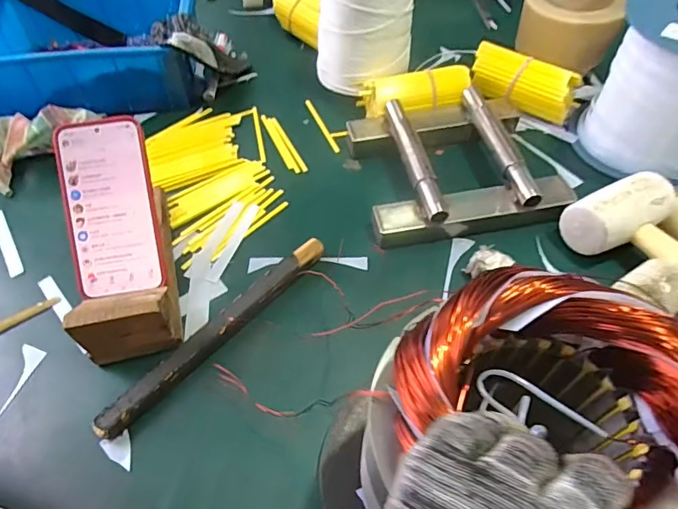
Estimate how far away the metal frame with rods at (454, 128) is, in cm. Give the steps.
Opposite edges: (372, 227), (575, 192)
Real size parallel to the image plane ≈ 22.7 cm
Size in the image = √((575 - 372)² + (227 - 192)²) = 206 px
Focal length ≈ 470 px
Depth = focal length · real size / size in the image = 470 · 22.7 / 206 = 51.8 cm
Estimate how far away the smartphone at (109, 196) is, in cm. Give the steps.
Opposite edges: (94, 121), (125, 294)
Real size parallel to the image plane ≈ 16.6 cm
Size in the image = √((125 - 94)² + (294 - 121)²) = 176 px
Depth = focal length · real size / size in the image = 470 · 16.6 / 176 = 44.3 cm
